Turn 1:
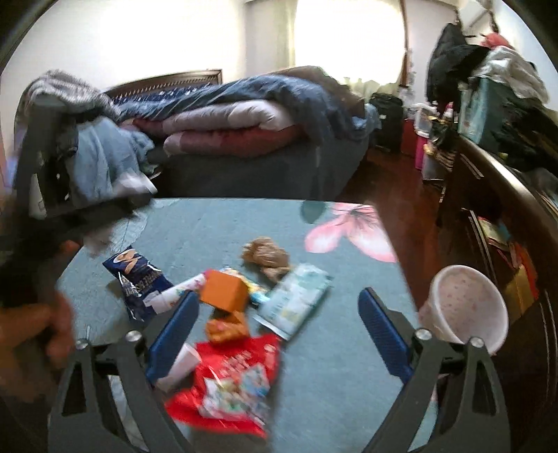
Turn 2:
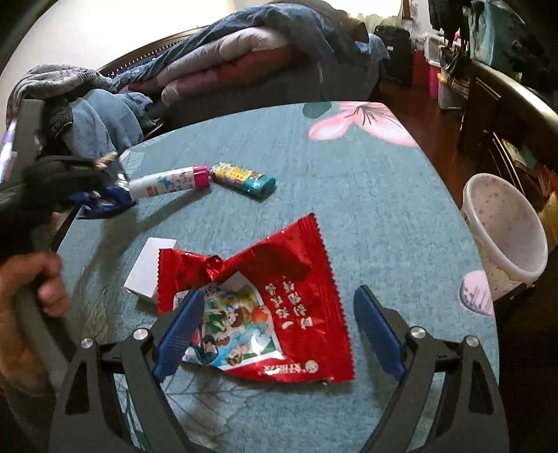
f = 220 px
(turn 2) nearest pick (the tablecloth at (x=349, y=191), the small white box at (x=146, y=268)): small white box
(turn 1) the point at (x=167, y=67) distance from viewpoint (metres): 1.66
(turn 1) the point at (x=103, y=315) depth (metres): 0.19
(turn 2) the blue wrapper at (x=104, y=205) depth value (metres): 0.17
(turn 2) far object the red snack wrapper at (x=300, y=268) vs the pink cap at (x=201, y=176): pink cap
